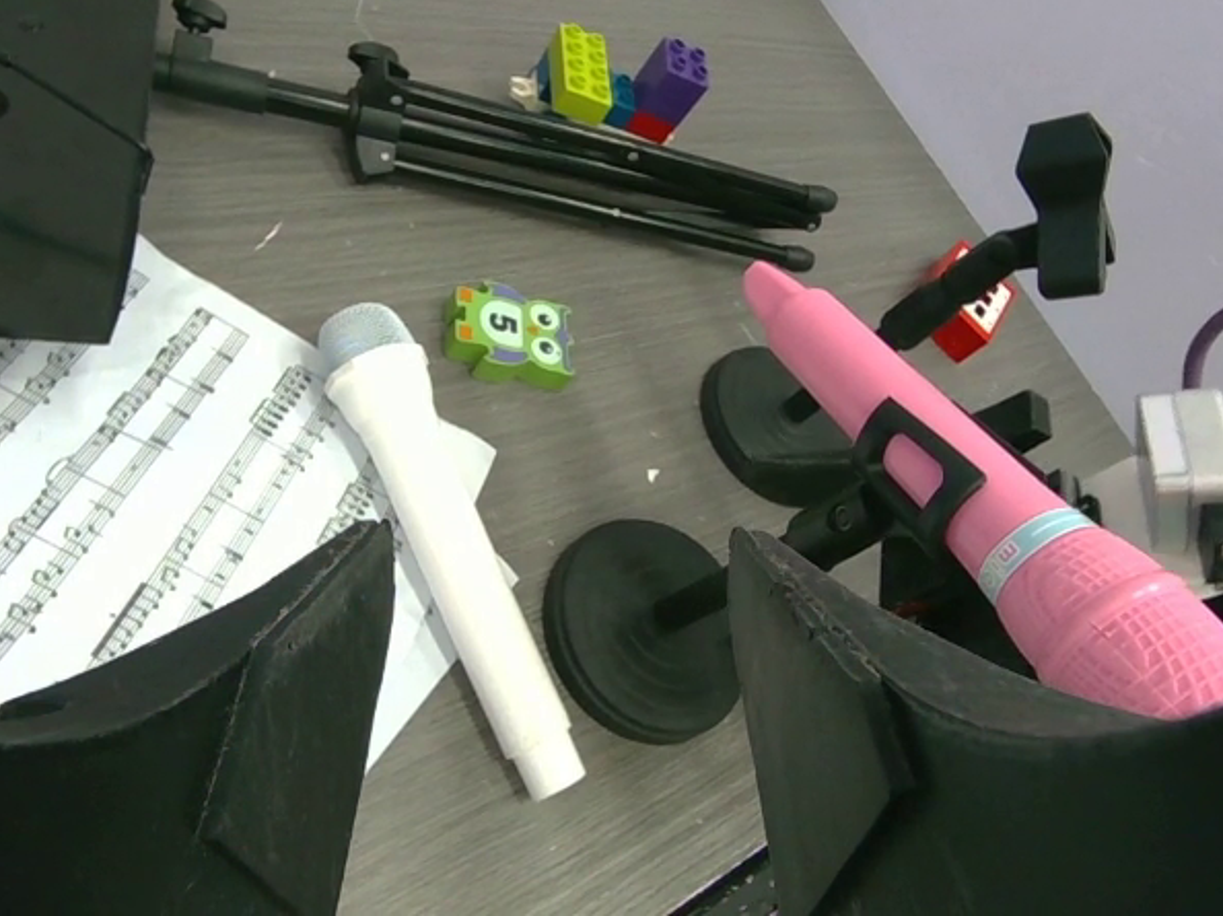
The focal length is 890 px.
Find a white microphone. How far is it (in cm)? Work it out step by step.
Position in the image: (381, 390)
Opposite edges: (344, 309), (576, 780)
Size in the image = sqrt((576 - 344)^2 + (780 - 309)^2) = 525 px
Physical size ≈ 22.9 cm
Depth = focal length * physical size / size in the image = 890 * 22.9 / 525 = 38.8 cm
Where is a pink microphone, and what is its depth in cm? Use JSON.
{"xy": [1121, 639], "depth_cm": 22.3}
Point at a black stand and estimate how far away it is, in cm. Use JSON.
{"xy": [410, 124], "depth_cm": 49.7}
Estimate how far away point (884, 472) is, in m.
0.294
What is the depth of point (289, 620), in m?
0.095
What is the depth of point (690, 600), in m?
0.433
